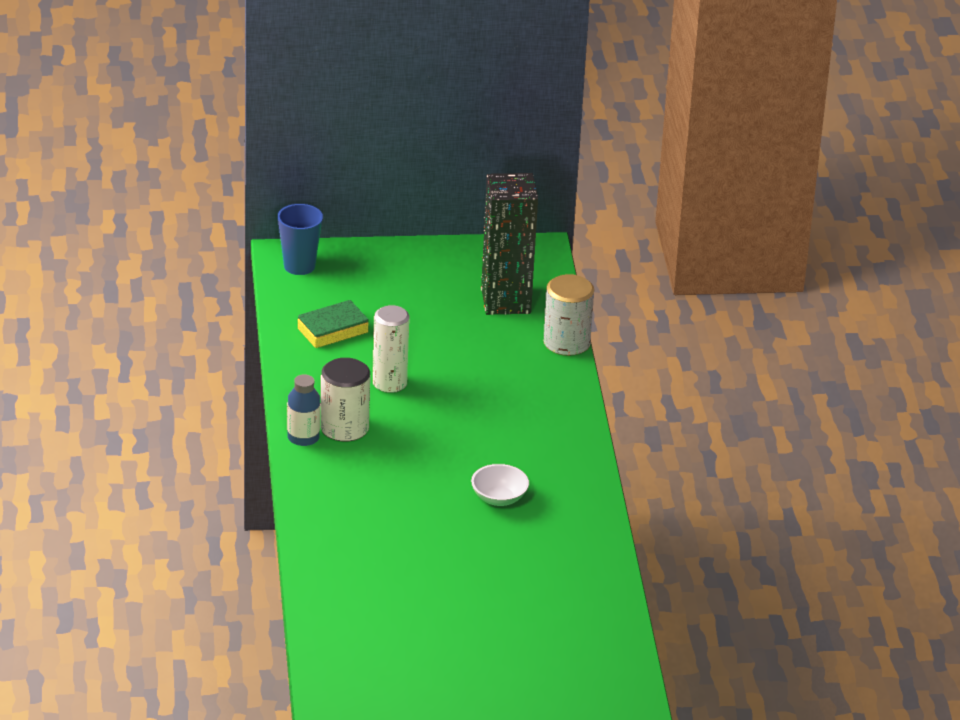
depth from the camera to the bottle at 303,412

Around 5.4 m.

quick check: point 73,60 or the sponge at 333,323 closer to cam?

The sponge at 333,323.

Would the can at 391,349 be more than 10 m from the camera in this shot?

Nope.

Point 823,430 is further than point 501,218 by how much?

Around 0.9 m.

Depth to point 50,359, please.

Around 6.6 m.

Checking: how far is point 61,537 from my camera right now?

Around 6.2 m.

